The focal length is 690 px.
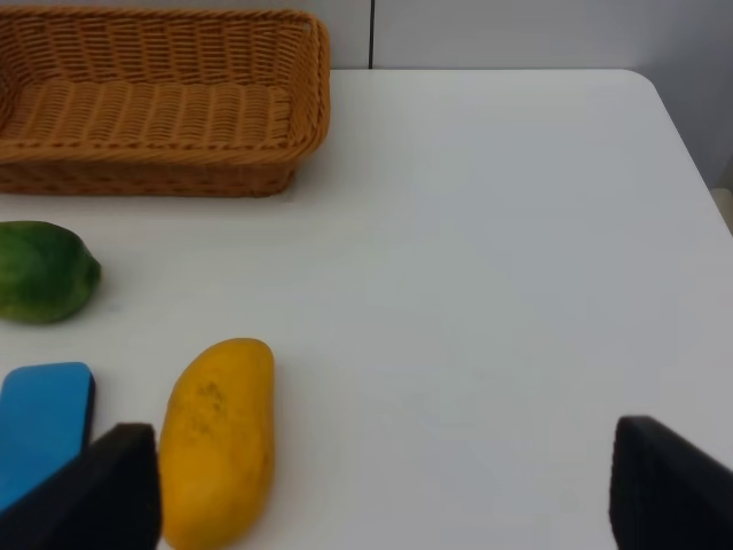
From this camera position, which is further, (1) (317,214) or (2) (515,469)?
(1) (317,214)

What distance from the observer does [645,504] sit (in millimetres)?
106

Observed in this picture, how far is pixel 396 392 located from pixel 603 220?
22.6 cm

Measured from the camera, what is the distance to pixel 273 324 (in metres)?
0.461

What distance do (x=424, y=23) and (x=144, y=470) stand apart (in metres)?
0.581

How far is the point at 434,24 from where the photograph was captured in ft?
2.052

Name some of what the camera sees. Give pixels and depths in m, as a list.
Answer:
- blue eraser (39, 424): 0.391 m
- orange mango (218, 441): 0.349 m
- lighter green fruit (44, 270): 0.421 m

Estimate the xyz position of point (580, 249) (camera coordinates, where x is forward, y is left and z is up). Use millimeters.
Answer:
(513, -158, 22)

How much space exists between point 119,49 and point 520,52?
14.22 inches

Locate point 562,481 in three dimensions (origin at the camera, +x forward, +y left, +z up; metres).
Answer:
(0.394, -0.111, -0.115)

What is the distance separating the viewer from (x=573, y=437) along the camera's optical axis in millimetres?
412

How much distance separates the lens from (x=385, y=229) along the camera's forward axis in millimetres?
523

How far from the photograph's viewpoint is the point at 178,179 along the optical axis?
506mm

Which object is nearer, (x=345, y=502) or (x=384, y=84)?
(x=345, y=502)

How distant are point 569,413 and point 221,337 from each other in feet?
0.738

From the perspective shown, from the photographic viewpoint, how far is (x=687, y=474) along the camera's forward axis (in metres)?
0.095

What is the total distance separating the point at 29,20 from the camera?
22.86 inches

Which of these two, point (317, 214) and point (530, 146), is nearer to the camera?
point (317, 214)
